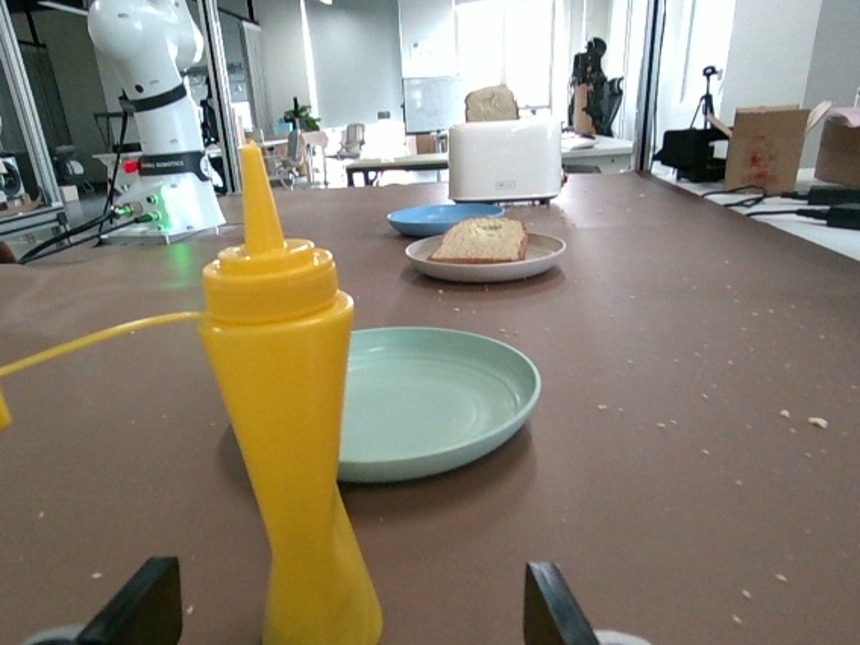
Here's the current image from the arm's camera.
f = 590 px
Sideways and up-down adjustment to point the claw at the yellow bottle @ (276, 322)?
Move 2.1 cm left and 7.0 cm up to align with the yellow bottle @ (276, 322).
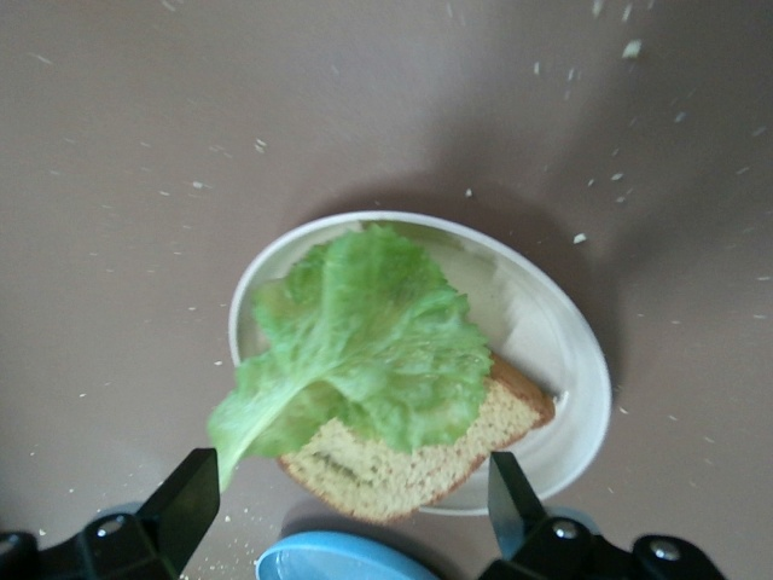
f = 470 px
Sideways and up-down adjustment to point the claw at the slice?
Move 0.5 cm right and 6.0 cm down to align with the slice.
